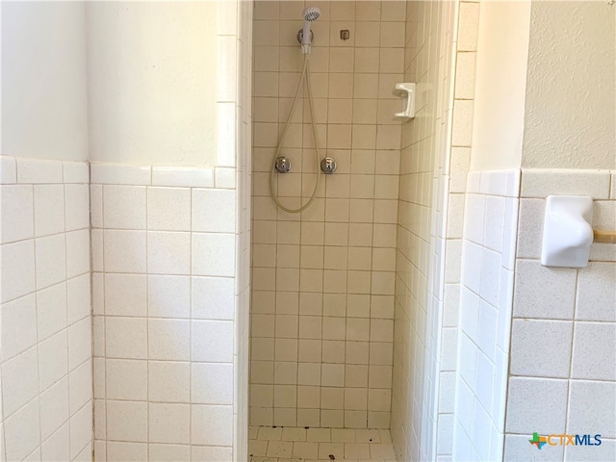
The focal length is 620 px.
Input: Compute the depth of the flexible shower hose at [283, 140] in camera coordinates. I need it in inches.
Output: About 111.3in from the camera.
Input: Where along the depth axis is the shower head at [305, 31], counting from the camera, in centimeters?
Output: Depth: 269.7cm.
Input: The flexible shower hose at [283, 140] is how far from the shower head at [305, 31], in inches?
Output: That's roughly 19.1in.
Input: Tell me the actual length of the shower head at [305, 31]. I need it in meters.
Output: It measures roughly 0.191m.
